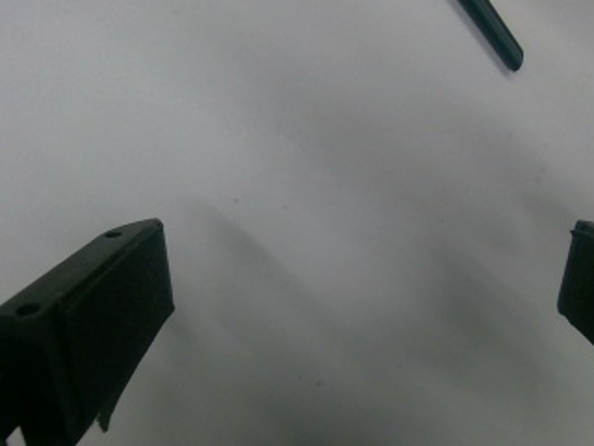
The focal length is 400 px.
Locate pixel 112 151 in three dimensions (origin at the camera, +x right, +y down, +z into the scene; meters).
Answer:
(-0.050, -0.020, 0.115)

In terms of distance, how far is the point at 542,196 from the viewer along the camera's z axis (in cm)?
11.5

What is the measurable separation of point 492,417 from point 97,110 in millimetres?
143

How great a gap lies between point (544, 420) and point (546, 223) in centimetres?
5.9

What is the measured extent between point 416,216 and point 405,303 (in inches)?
1.00

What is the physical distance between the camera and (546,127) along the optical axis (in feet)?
0.38

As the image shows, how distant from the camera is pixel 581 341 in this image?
0.11 metres

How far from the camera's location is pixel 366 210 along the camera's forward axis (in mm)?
115

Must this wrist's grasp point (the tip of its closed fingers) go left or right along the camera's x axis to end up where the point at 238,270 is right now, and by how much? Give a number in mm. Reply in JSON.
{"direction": "left", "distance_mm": 35}

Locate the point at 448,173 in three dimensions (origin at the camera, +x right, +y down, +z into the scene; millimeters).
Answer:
(45, -14, 115)

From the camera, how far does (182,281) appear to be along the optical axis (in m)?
0.11

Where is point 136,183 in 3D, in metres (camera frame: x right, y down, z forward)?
(-0.044, -0.011, 0.115)

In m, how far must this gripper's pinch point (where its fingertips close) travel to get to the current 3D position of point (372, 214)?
0.01

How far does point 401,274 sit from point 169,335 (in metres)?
0.07

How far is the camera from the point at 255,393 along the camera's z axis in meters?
0.11

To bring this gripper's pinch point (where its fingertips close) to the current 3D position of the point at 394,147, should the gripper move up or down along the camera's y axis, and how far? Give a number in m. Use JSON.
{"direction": "up", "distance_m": 0.028}

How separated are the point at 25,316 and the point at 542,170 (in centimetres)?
12.7

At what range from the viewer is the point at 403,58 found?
11.6 centimetres

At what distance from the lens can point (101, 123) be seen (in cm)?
11.5

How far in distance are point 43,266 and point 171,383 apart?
4.7 cm

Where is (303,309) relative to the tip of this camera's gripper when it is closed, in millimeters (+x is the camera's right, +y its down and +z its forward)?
(-17, 18, 3)

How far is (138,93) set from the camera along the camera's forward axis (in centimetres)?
11.6
